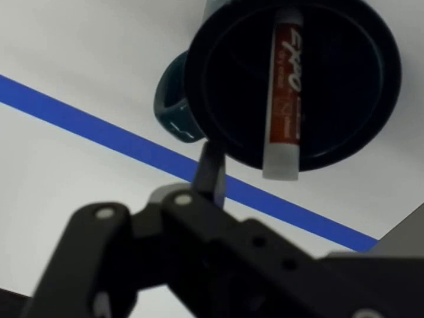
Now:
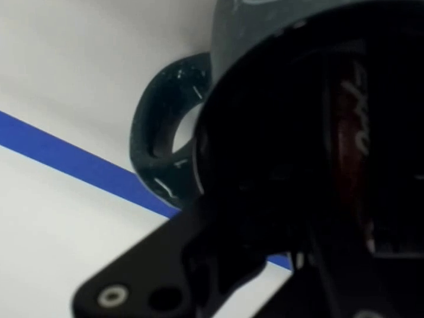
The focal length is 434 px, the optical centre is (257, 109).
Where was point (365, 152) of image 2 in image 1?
[296, 89]
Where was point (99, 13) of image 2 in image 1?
[129, 24]
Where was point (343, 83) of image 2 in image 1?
[282, 43]
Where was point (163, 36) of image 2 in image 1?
[174, 36]
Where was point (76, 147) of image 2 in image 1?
[123, 127]
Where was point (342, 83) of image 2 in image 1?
[282, 42]
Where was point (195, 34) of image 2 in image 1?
[196, 32]
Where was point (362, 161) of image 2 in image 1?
[293, 94]
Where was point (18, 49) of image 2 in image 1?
[78, 56]
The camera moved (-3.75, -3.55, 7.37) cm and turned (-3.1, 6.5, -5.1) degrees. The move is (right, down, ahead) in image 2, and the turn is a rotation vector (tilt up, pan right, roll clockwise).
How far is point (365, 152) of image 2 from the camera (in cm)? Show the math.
Same point in image 1: (296, 89)
Lens distortion: small
Without the rotation = (296, 89) rotated by (3.1, -6.5, 5.1) degrees = (249, 67)
Disparity in x = 249 - 365 = -116 px
Pixels from centre = 249 - 257 = -8 px
Depth = (focal length × move right - pixels from centre × move ahead) / disparity = (434 × (-3.75) - (-8) × 7.37) / (-116) = (-1627.5 - (-58.96)) / (-116) = -1568.54 / (-116) = 13.5 cm
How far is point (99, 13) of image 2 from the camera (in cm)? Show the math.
Same point in image 1: (129, 24)
Lens distortion: small
Without the rotation = (129, 24) rotated by (3.1, -6.5, 5.1) degrees = (81, -19)
Disparity in y = -19 - 13 = -32 px
Pixels from centre = -19 - 109 = -128 px
Depth = (focal length × move down - pixels from centre × move ahead) / disparity = (434 × (-3.55) - (-128) × 7.37) / (-32) = (-1540.7 - (-943.36)) / (-32) = -597.34 / (-32) = 18.7 cm
